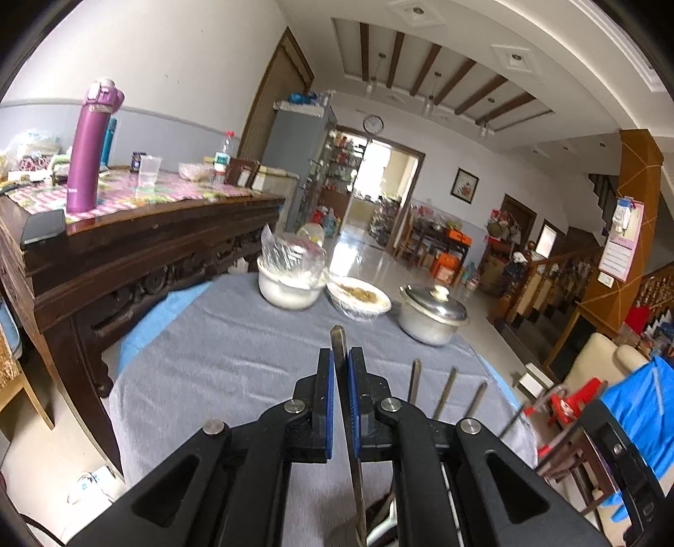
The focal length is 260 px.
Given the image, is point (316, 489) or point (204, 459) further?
point (316, 489)

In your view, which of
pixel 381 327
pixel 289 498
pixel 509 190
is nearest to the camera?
pixel 289 498

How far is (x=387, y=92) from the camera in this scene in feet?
10.874

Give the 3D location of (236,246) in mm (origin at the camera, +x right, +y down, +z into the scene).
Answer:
(-323, -136, 782)

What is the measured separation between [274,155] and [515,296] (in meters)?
3.545

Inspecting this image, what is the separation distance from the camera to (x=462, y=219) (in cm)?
451.5

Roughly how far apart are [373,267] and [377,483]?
339.8cm

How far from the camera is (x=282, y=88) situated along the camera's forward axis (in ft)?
8.091

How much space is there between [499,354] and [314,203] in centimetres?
340.4

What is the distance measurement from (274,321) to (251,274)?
0.761ft

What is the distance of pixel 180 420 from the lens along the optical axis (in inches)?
10.35

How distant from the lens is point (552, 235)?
4311mm

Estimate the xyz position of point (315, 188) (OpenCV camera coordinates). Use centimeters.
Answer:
(-31.5, -149.0, 362.9)

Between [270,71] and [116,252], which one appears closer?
[116,252]

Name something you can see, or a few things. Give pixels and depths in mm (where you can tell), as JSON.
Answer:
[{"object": "food dish", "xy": [358, 297]}, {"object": "lidded steel pot", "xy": [432, 318], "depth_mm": 623}, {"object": "grey tablecloth", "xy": [236, 358], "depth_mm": 412}, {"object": "bag-covered white bowl", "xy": [290, 290], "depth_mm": 581}, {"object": "thin metal utensil handle", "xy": [339, 341]}]

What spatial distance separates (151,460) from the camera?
0.624 feet

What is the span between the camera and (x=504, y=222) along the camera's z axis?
14.436ft

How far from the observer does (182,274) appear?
1.727ft
